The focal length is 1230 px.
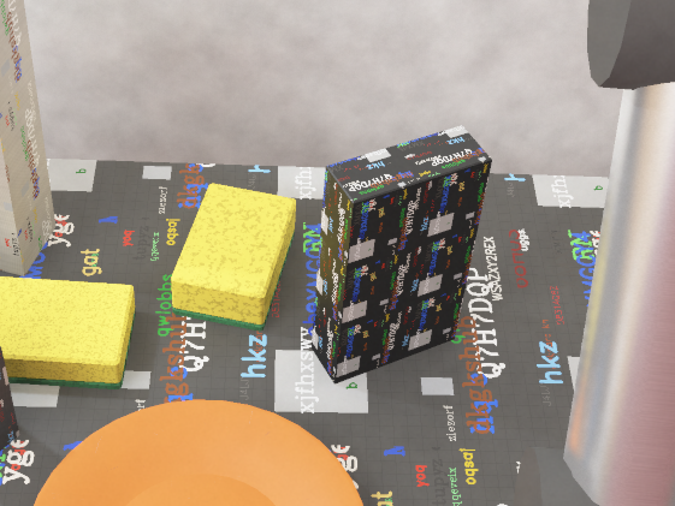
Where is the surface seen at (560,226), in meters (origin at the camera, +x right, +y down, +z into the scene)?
(0.173, -0.021, 0.957)

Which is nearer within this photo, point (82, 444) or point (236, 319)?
point (82, 444)

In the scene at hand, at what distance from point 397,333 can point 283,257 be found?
0.115 metres

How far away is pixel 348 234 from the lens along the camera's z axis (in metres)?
0.733

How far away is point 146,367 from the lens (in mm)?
836

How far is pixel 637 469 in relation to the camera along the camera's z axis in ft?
1.652

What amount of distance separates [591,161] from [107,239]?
1.784ft

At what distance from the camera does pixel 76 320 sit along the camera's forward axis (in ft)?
2.699

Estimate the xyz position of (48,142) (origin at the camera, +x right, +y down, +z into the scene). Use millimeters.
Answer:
(-282, -108, 1208)

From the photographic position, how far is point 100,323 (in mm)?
822

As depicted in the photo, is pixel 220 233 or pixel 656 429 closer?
pixel 656 429

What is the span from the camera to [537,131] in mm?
1212

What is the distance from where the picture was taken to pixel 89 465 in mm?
757

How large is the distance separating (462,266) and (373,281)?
70mm

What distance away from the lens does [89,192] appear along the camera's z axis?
37.36 inches

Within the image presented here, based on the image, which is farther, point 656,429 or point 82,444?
point 82,444

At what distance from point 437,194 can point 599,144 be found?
527 mm
